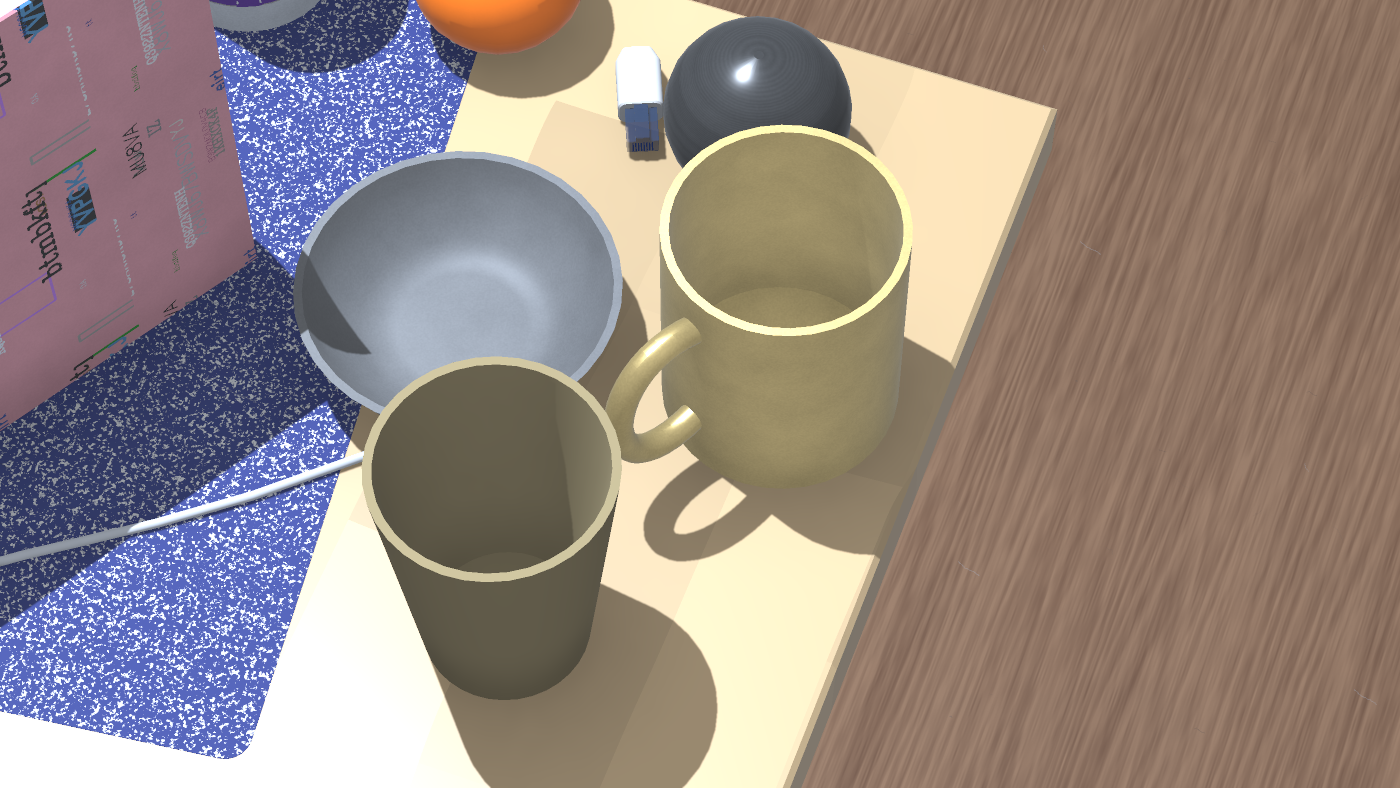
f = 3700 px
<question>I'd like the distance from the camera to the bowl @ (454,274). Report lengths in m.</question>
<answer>1.3 meters</answer>
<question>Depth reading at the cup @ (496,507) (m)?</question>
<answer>1.2 meters</answer>
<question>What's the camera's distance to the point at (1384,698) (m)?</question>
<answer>2.3 meters</answer>
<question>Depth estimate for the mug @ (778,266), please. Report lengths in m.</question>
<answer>1.3 meters</answer>
